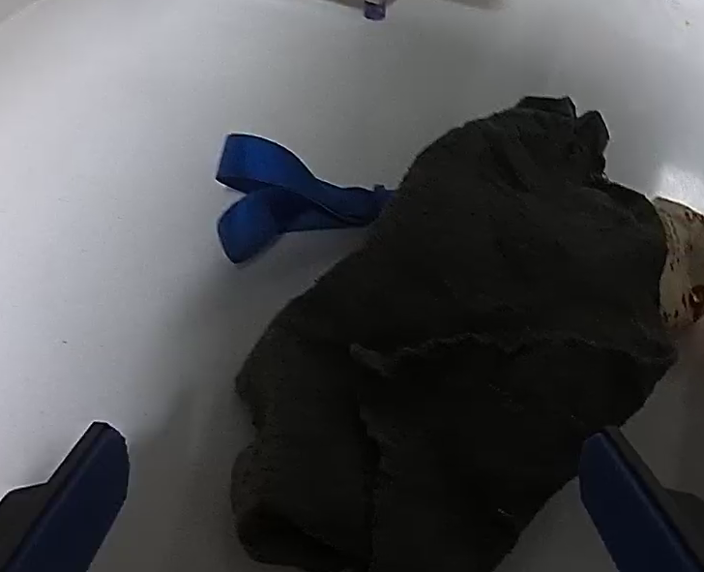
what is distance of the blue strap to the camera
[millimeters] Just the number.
193
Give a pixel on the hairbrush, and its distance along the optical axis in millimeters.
not visible
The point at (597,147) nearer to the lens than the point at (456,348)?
no
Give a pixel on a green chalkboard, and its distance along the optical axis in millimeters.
can't see any green chalkboard
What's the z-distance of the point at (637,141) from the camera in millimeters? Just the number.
256
